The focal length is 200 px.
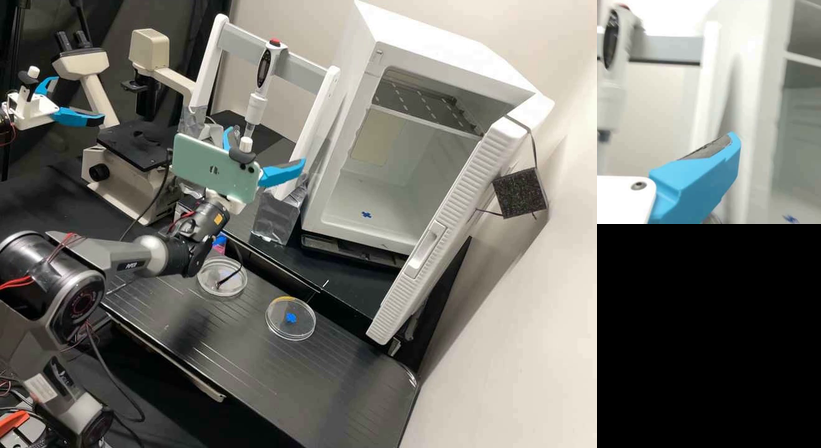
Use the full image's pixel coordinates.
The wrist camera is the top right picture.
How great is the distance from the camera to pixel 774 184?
55.5cm

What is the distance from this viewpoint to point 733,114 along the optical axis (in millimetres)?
295

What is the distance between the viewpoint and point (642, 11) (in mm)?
1129

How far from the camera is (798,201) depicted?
0.46m

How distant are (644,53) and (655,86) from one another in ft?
2.75

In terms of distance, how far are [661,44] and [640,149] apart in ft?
3.00

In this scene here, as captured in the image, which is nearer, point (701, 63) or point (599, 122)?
point (599, 122)

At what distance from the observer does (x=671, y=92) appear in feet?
3.57

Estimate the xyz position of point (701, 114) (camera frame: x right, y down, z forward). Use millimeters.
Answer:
(-10, 3, 251)

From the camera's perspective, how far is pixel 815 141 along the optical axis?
50.7cm

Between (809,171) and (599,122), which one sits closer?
(599,122)

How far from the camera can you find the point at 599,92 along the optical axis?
24.7 centimetres

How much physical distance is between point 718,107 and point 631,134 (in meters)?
0.91

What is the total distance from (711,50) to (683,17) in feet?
3.09

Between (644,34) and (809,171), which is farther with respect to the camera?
(809,171)

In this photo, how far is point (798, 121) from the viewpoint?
55.5cm

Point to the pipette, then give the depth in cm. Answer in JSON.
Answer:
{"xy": [611, 98], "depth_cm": 24.9}

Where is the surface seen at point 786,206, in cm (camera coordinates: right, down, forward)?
(16.3, 19.9, 43.6)
